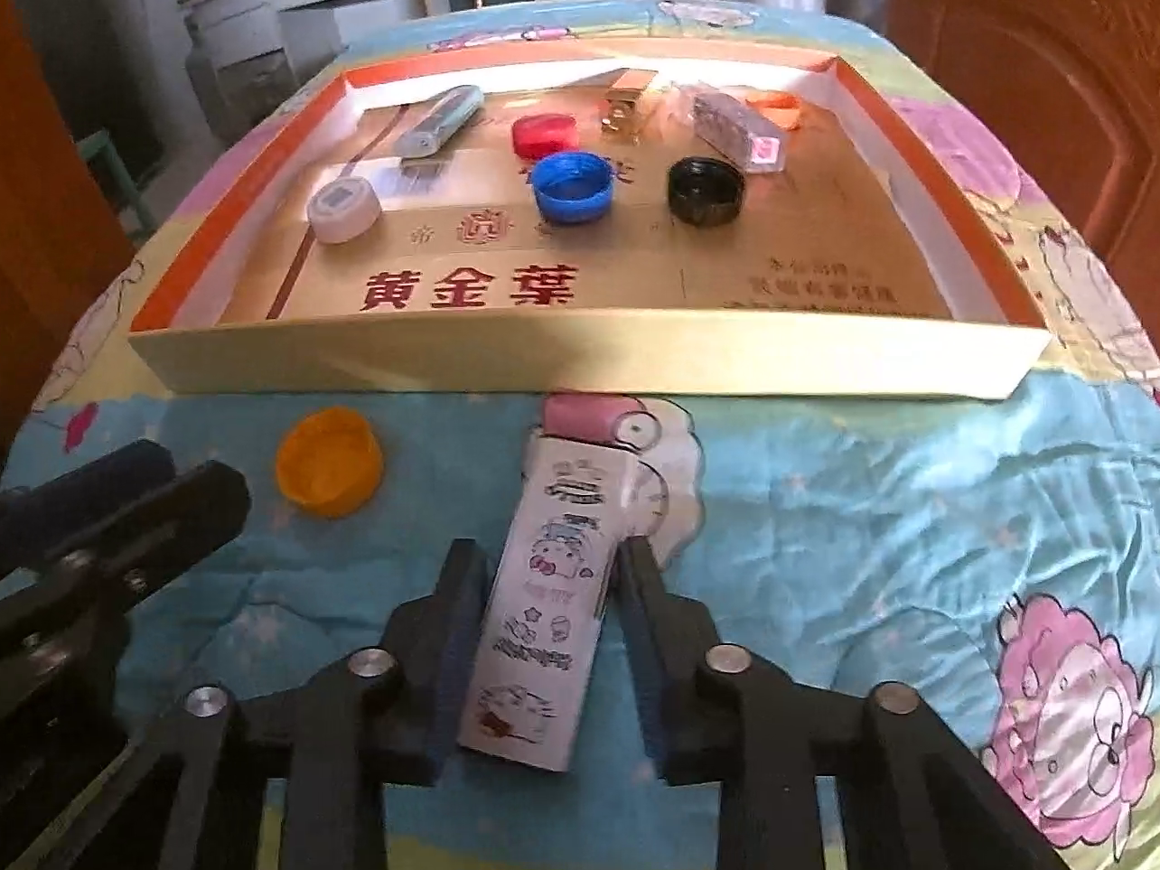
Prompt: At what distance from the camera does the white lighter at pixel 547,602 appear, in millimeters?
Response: 115 mm

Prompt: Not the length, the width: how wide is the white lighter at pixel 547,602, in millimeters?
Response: 24 mm

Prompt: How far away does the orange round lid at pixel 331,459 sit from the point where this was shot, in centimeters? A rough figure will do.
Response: 14 cm

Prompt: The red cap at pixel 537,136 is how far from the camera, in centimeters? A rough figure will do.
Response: 22 cm

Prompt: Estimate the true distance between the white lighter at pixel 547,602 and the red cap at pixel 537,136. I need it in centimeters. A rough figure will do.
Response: 19 cm

